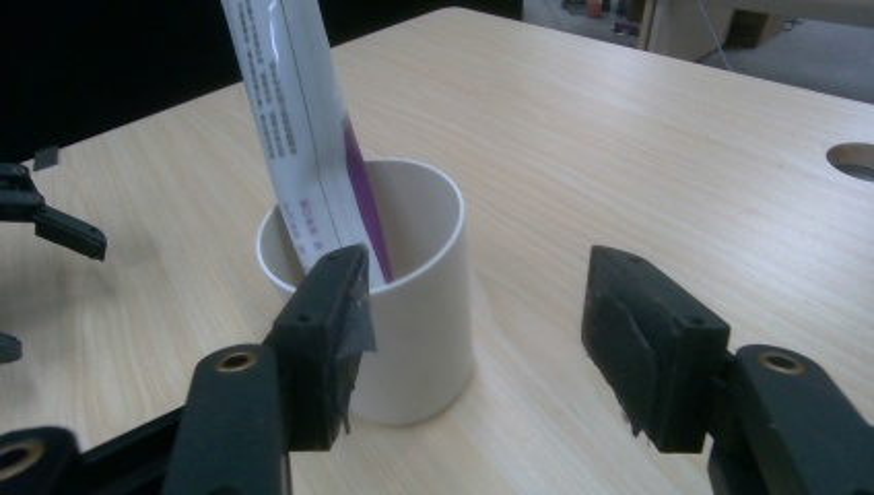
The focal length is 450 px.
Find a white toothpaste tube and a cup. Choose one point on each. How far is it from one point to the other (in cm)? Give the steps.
White toothpaste tube: at (326, 201), depth ≈ 16.6 cm
Cup: at (413, 376), depth ≈ 17.8 cm
Difference in the image plane ≈ 7.5 cm
Depth difference = 17.8 - 16.6 = 1.2 cm
Distance = sqrt(difference in the image plane^2 + depth difference^2) = sqrt(7.5^2 + 1.2^2) = 7.6 cm
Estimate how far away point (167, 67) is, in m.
0.592
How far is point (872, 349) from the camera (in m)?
0.206
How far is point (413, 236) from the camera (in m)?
0.206
